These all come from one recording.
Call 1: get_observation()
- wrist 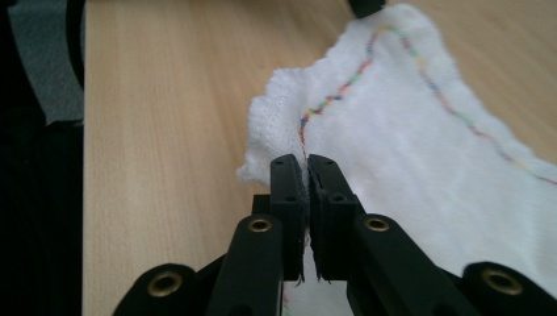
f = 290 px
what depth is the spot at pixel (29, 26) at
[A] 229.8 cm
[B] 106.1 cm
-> B
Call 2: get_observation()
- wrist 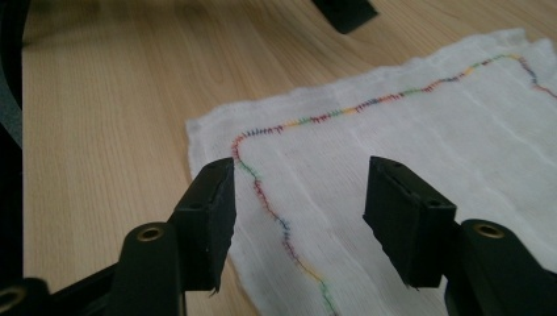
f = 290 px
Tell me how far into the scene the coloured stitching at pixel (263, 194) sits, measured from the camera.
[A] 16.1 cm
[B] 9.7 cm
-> A
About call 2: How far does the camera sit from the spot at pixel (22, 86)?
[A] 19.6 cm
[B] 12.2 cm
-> A
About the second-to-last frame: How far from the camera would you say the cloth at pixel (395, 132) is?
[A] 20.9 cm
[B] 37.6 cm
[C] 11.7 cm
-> A
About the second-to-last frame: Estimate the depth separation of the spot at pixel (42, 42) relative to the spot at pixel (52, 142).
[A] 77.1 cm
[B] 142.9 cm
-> A
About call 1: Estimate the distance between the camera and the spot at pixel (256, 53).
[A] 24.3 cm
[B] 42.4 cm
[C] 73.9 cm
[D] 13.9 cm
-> A
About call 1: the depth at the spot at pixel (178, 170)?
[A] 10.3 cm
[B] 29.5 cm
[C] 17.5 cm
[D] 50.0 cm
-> C
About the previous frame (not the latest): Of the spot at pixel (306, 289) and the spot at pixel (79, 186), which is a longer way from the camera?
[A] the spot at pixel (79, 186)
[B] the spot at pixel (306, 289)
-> A
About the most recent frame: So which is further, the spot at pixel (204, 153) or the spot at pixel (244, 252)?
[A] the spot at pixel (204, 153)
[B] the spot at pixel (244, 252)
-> A
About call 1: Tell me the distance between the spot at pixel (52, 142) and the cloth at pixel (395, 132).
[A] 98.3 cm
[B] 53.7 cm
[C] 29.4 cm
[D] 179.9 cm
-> C
